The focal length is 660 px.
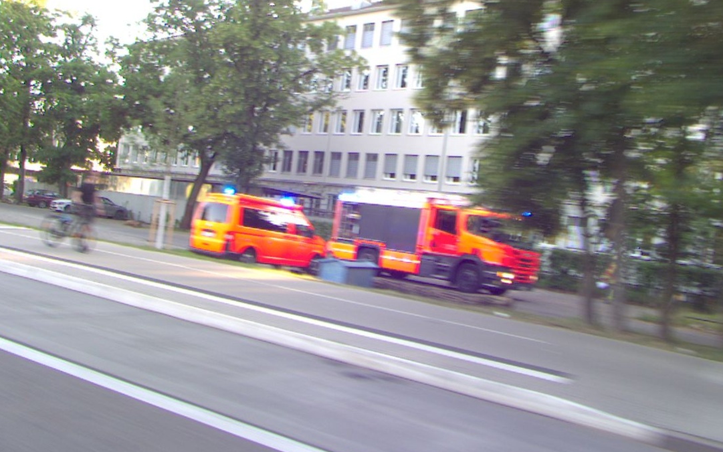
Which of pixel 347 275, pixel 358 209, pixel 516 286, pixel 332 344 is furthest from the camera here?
pixel 358 209

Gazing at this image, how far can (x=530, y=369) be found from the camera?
314 inches

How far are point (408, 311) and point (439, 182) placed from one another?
34.3 meters

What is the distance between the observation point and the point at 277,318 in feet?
30.6

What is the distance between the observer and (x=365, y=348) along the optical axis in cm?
804

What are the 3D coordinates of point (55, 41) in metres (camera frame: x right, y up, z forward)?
(-29.72, 17.16, 63.55)

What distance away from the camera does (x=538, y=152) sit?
15459 millimetres

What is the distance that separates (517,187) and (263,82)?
28.5 metres

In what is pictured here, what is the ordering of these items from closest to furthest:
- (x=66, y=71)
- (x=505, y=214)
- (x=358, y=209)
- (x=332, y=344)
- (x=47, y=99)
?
(x=332, y=344)
(x=505, y=214)
(x=358, y=209)
(x=66, y=71)
(x=47, y=99)

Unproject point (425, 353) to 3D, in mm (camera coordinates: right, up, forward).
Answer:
(791, -1513, 8140)

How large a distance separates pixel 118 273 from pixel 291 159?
4409 cm

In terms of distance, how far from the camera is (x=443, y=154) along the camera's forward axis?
45.3 m

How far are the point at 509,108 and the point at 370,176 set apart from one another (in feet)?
115

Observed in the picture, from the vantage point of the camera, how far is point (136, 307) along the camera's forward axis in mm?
9821

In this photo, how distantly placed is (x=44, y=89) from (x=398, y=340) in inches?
2286

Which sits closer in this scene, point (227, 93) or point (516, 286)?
point (516, 286)

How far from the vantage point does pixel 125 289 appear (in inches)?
408

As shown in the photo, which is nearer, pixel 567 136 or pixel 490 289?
pixel 567 136

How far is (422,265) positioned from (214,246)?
761 centimetres

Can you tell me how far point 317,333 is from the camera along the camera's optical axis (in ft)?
28.5

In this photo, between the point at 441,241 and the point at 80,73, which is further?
the point at 80,73

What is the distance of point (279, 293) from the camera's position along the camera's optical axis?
11.8 meters

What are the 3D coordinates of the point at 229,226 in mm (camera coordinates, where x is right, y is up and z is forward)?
(-3823, -4, 18961)
